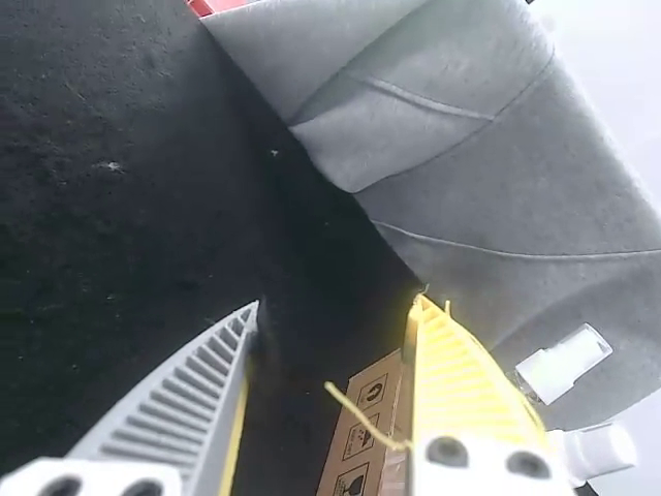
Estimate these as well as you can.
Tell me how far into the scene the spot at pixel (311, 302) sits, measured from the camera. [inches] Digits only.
13.1
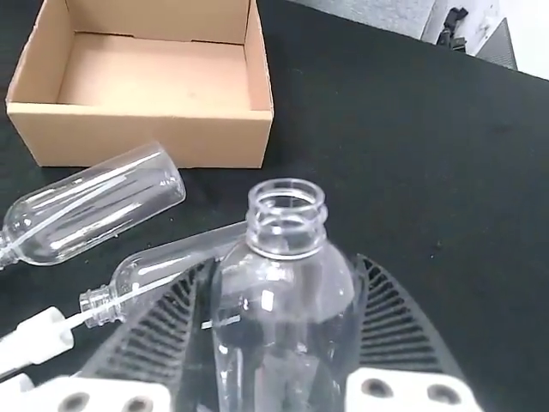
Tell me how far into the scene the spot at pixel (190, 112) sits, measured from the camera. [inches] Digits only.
9.2
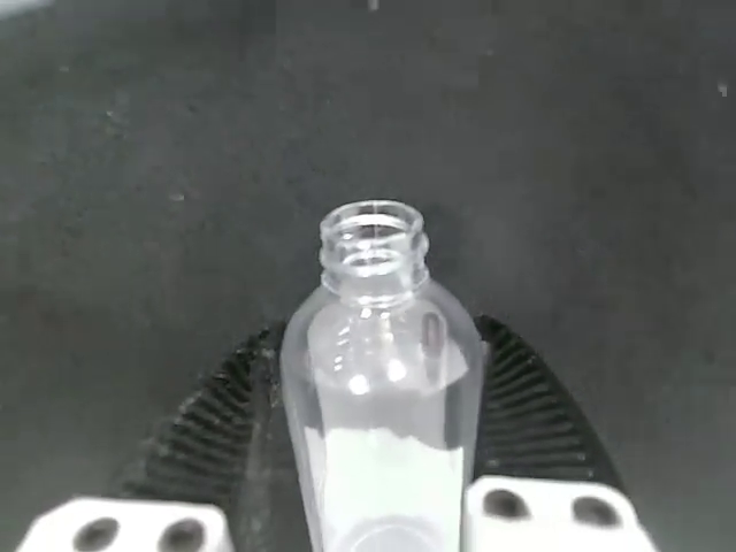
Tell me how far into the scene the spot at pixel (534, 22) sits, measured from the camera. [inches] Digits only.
4.0
